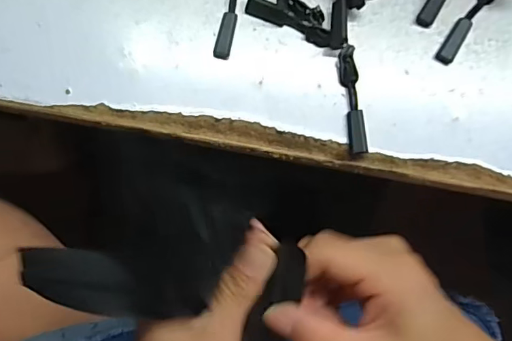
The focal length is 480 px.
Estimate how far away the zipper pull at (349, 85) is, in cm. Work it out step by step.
Edge pixels: (344, 45), (359, 156)
True size ≈ 6.2 cm
Size in the image = sqrt((359 - 344)^2 + (156 - 45)^2) = 112 px
Distance from the camera = focal length * true size / size in the image = 480 * 6.2 / 112 = 26.6 cm
